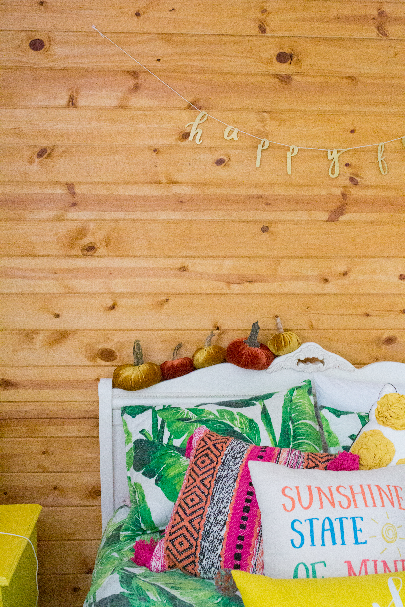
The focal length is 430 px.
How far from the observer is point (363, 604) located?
0.73 m

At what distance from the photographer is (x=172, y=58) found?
150 centimetres

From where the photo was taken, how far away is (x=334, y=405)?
4.77 ft

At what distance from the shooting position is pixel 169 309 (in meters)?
1.57

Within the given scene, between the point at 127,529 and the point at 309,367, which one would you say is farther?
the point at 309,367

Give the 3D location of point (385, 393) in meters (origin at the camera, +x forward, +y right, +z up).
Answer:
(1.19, 0.51, -0.25)

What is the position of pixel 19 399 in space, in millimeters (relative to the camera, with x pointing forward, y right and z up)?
(1565, -668, -352)

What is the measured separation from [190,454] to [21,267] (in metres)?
0.90

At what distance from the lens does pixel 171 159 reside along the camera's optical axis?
5.02ft

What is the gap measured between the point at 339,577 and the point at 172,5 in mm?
1731

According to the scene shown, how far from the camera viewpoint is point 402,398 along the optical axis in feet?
3.79

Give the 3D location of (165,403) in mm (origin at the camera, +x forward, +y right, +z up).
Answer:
(1515, -132, -353)

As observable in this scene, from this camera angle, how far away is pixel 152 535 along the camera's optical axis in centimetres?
121

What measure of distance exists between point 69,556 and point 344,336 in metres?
1.33

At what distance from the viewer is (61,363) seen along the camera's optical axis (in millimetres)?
1561

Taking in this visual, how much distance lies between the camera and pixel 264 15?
1.50m

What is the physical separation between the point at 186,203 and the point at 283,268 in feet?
1.41

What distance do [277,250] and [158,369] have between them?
2.01 ft

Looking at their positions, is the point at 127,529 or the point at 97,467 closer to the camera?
the point at 127,529

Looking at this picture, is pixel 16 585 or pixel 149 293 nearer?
pixel 16 585

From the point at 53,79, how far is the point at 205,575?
1.59 meters
